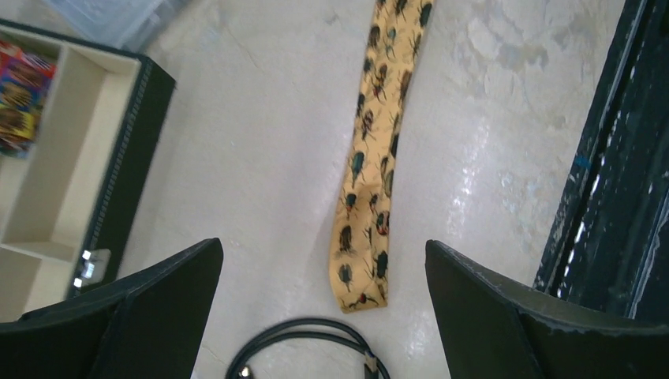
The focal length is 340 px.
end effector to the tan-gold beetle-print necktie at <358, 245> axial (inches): 2.4
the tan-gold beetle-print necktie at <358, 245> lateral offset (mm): 22 right
